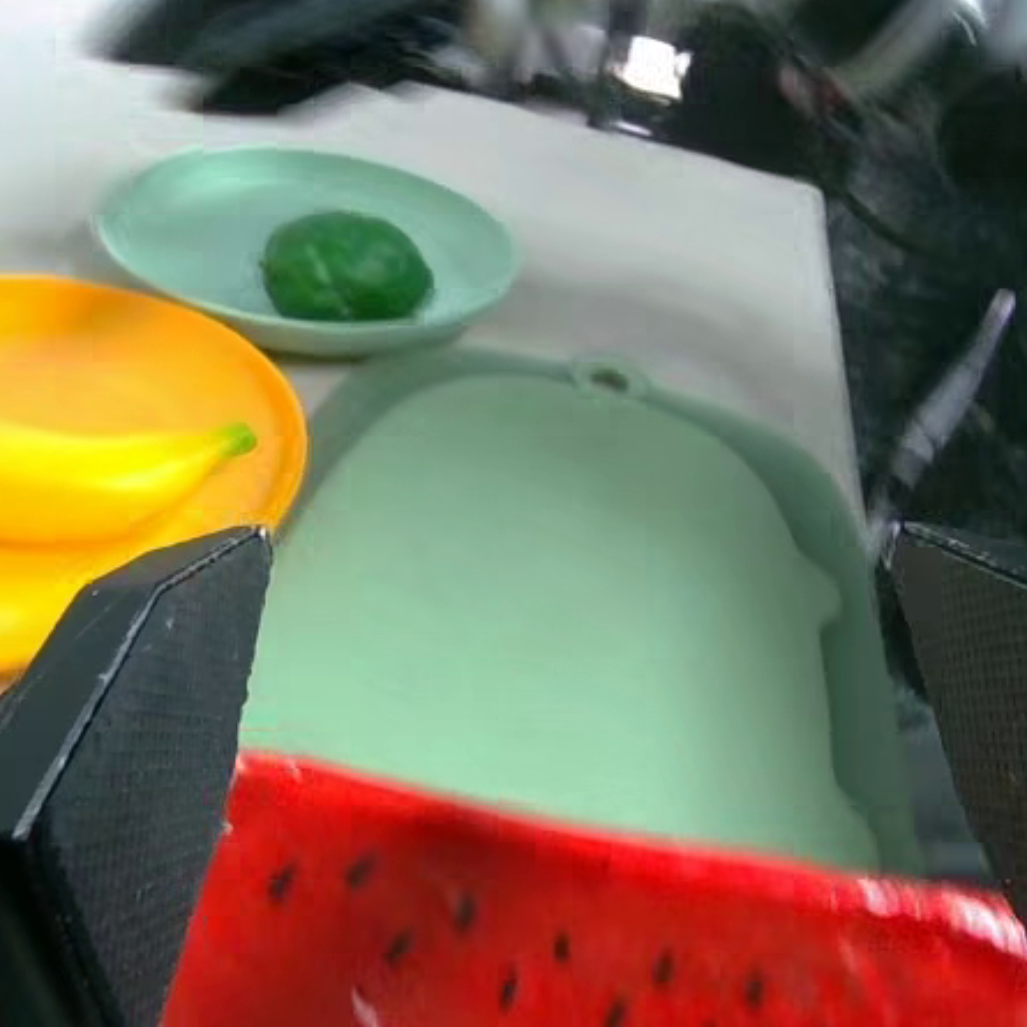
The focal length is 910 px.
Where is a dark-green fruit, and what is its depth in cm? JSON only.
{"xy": [331, 264], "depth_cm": 38.5}
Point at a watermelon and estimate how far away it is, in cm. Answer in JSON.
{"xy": [363, 901], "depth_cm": 14.8}
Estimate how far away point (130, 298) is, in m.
0.369
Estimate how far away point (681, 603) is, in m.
0.302
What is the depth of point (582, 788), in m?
0.237
